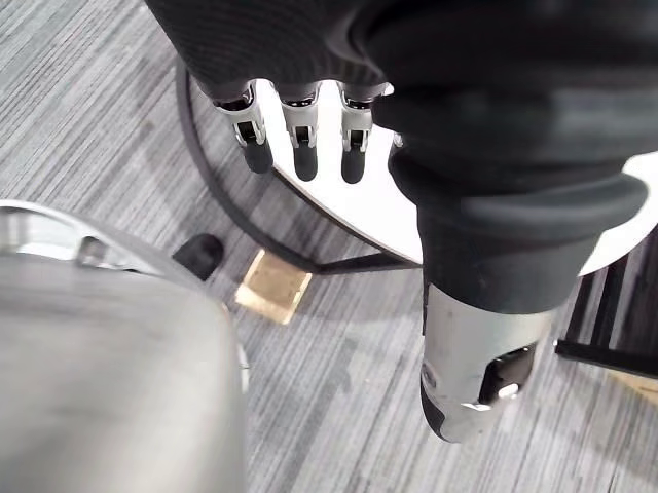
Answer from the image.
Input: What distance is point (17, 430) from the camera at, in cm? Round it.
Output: 14 cm.
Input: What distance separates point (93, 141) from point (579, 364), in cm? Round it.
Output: 115 cm.
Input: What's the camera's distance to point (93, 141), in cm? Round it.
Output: 59 cm.
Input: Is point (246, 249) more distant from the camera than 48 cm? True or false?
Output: True.
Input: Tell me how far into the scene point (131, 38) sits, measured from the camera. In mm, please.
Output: 626 mm.
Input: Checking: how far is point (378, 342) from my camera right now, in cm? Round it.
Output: 65 cm.
